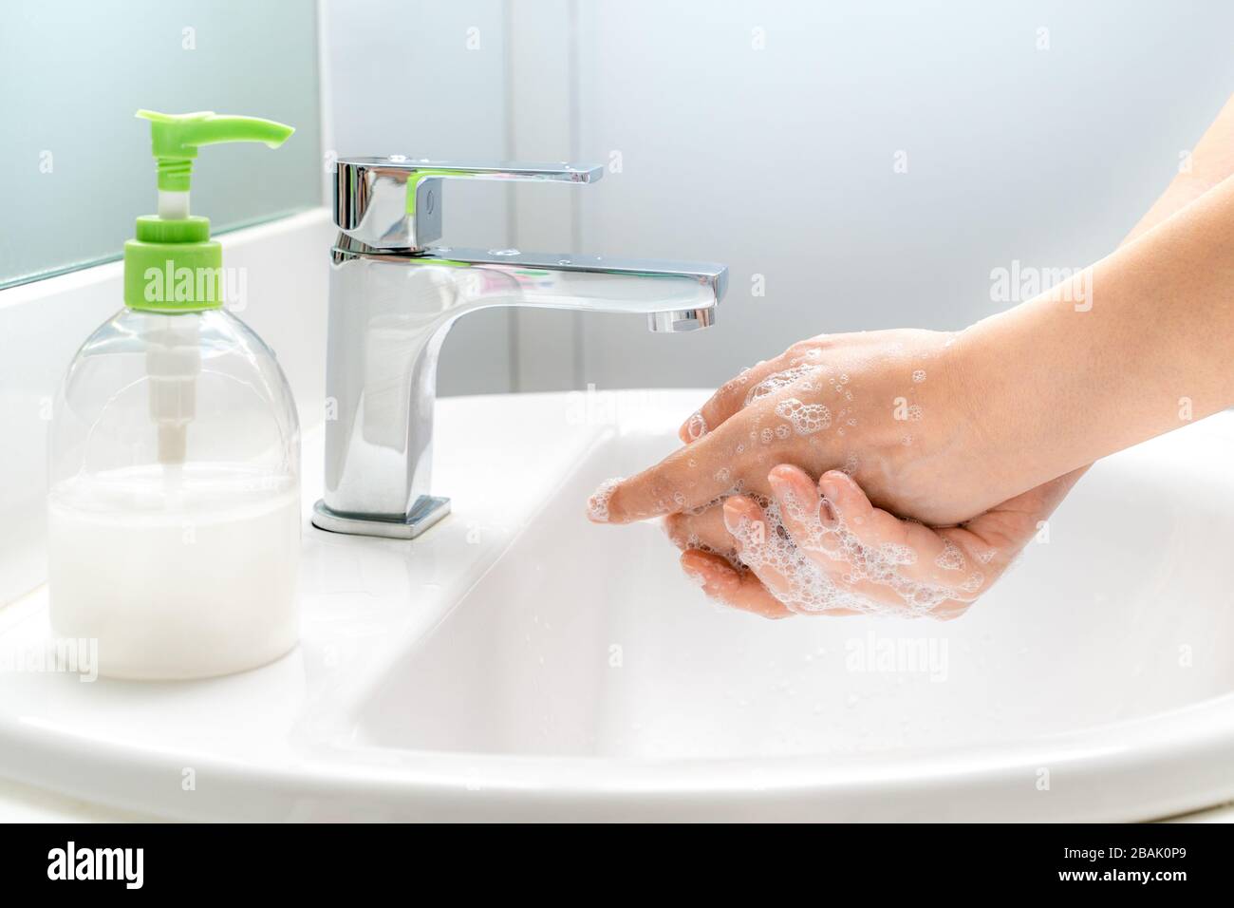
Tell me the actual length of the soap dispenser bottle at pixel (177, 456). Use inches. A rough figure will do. I'd say 7 in.
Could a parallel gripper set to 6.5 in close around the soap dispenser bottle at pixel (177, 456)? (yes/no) yes
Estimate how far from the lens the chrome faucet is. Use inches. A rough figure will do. I'd say 27 in.
